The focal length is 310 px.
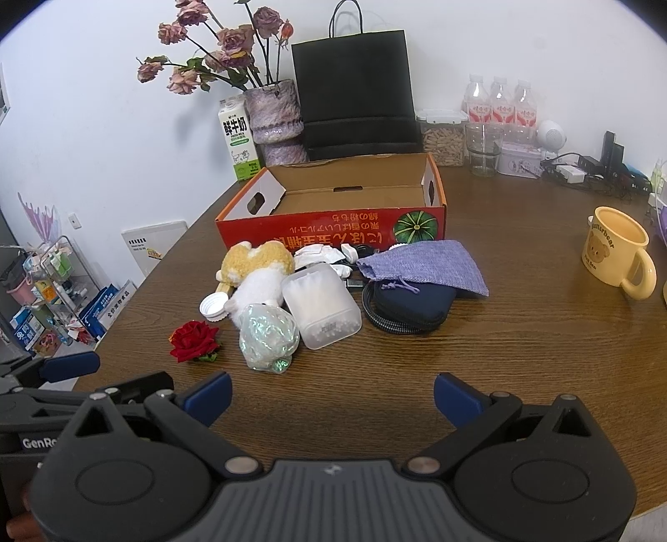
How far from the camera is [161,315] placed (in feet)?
1.343

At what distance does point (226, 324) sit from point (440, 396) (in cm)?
30.8

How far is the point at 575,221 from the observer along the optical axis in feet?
1.390

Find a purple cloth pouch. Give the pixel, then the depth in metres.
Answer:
[425,265], 0.316 metres

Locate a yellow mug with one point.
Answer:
(617, 252)

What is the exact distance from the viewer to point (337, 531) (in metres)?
0.039

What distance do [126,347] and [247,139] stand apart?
1.924 feet

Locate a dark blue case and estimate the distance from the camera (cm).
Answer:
(413, 304), 27.8 cm

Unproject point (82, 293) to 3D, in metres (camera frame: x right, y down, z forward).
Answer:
(-1.510, -0.048, 1.413)

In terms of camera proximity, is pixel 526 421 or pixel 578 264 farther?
pixel 578 264

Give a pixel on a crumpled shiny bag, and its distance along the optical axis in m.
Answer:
(269,336), 0.281 m

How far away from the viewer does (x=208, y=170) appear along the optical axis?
0.883 meters

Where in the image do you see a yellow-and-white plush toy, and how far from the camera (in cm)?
(259, 271), 35.4 cm

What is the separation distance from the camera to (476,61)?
1.677 ft

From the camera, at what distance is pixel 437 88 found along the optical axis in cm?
59.1

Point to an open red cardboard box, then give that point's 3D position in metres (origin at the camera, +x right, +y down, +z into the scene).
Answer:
(334, 227), at (0.000, -0.098, 0.408)

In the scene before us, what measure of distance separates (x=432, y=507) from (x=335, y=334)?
0.275m

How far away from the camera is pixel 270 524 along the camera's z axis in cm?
4.0

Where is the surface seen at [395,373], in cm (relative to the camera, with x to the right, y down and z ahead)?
(5.9, 6.9, 28.8)

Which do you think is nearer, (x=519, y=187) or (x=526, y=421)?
(x=526, y=421)

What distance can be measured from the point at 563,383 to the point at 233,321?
0.382 metres

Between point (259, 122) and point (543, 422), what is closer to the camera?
point (543, 422)

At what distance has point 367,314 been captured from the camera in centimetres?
32.2
